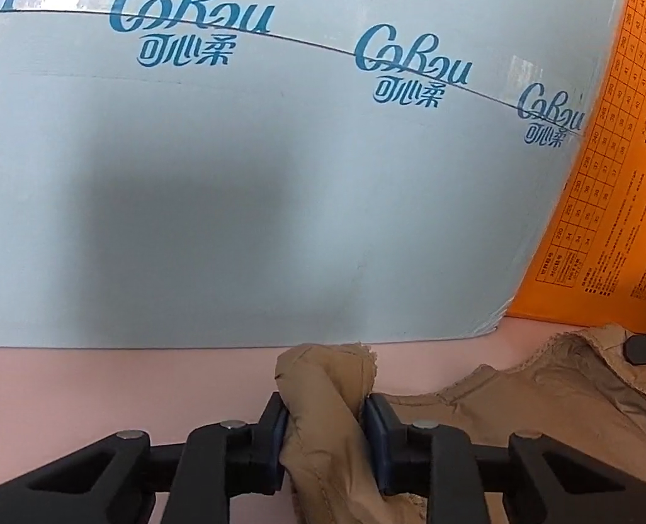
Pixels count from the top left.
**Could you check which is nearer to the camera, the spot at pixel (169,267) or the spot at pixel (540,370)? Answer in a sentence.**
The nearer one is the spot at pixel (169,267).

**the spot at pixel (376,298) vs the spot at pixel (50,37), which is further away
Tell me briefly.**
The spot at pixel (376,298), by depth.

**depth check: the spot at pixel (105,320) beyond the spot at pixel (547,395)? Answer yes or no.**
no

**Please report the distance between the lens and the spot at pixel (362,31). In cm, please. Answer in a sentence.**
It's roughly 16.5 centimeters from the lens.

**Measure the straight-line distance from the spot at pixel (540,370) to the spot at pixel (50,37). In cm, please. Tell me briefly.**
Around 28.9 centimeters.

